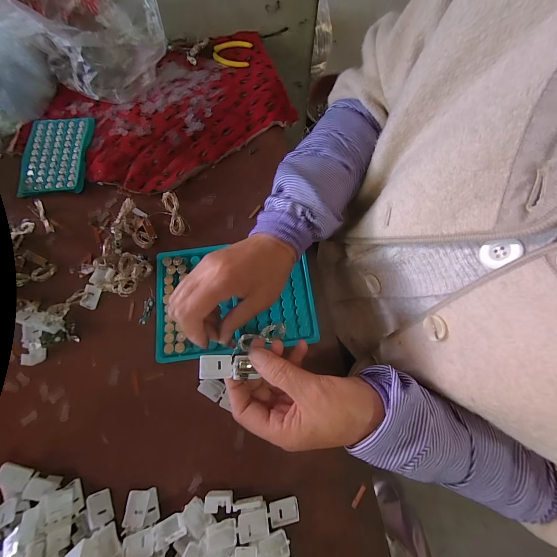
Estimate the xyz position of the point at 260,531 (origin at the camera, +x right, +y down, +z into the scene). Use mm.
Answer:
(-17, 238, 239)

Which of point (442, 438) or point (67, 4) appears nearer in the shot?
point (442, 438)

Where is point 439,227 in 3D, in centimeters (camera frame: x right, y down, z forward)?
(13.0, -4.1, 20.5)

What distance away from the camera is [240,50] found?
1.413ft

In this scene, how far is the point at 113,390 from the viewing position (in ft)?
0.949

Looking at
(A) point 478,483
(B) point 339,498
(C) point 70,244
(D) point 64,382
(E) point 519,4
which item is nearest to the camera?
(E) point 519,4

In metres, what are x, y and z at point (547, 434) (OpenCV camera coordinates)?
(0.174, 0.101, 0.164)

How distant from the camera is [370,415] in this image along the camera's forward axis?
0.200 metres

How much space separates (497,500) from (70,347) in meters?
0.454

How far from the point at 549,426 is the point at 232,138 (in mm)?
438

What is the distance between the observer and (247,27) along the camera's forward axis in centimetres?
43.9

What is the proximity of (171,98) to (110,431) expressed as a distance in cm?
46.5

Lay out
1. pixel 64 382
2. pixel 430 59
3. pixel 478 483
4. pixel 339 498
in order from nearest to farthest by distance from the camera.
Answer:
pixel 430 59
pixel 478 483
pixel 339 498
pixel 64 382

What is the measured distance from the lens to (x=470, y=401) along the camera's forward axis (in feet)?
0.653

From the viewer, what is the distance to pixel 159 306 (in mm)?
305

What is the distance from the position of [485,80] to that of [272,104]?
0.298 metres

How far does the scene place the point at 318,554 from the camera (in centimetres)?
24.0

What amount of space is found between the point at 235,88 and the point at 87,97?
231 millimetres

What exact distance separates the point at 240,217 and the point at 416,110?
223 millimetres

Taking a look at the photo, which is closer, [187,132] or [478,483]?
[478,483]

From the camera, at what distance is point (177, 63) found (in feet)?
1.382

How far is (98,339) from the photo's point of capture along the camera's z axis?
30.3 centimetres
